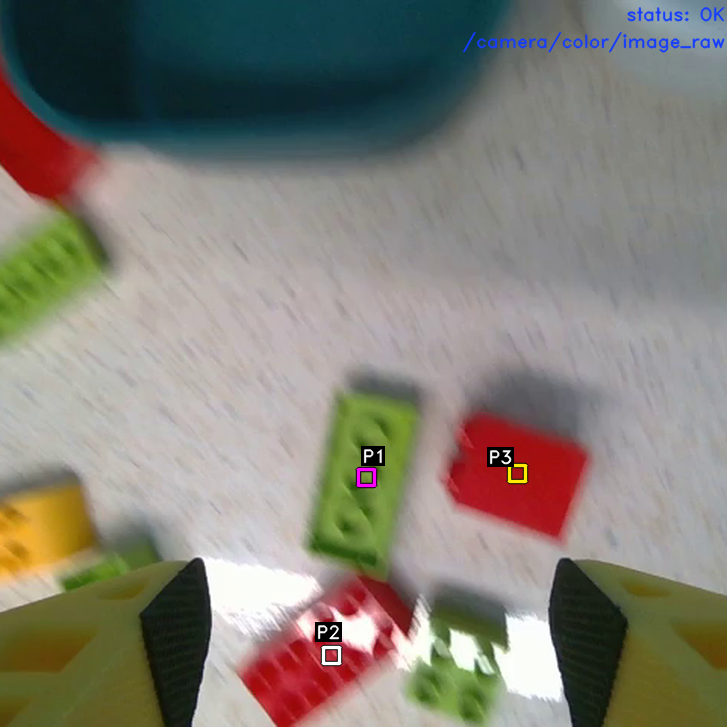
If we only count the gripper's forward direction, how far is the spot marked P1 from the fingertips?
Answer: The spot marked P1: 0.114 metres.
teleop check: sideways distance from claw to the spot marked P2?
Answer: Close to 0.016 metres left.
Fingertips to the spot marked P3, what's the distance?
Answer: It measures 0.110 metres.
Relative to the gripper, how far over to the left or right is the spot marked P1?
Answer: Maybe 0.004 metres left.
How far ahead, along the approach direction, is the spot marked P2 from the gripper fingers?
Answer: Close to 0.081 metres.
